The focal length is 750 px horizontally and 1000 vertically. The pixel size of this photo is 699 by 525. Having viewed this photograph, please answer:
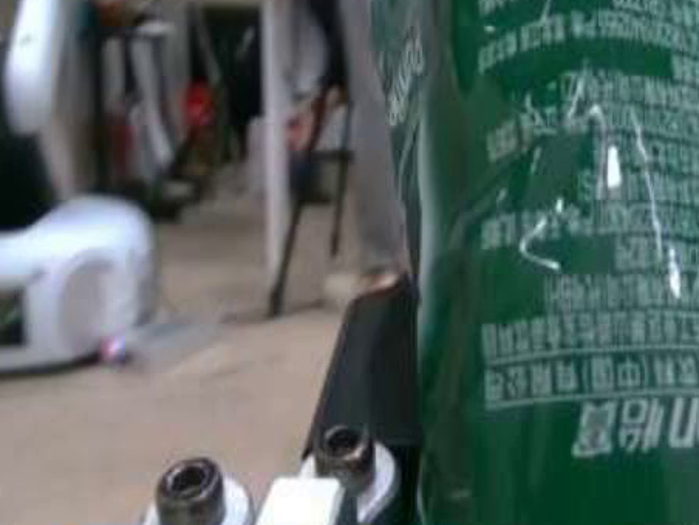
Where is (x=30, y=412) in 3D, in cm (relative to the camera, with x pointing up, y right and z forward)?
(-20.8, -57.4, 154.0)

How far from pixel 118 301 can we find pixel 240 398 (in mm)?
351

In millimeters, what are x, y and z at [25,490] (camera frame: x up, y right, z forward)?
(-265, -489, 1294)

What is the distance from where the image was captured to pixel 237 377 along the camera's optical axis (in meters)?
1.675

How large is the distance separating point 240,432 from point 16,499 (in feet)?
1.167

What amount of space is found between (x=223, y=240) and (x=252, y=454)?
53.75 inches

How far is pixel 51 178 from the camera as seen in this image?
1.778 meters

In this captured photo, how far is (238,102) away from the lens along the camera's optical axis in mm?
3837

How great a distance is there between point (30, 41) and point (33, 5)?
0.056 meters

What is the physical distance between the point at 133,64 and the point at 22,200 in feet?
4.346

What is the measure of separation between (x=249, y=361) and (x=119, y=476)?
0.459 m

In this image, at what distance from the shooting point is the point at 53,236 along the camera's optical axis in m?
1.698

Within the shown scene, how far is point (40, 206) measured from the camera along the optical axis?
1763 mm

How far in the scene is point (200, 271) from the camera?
7.718 ft

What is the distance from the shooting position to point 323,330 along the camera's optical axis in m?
1.921

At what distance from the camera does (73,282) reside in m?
1.686

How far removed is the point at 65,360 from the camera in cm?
172.8

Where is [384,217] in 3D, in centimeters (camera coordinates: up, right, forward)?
(8.7, 9.5, 194.7)
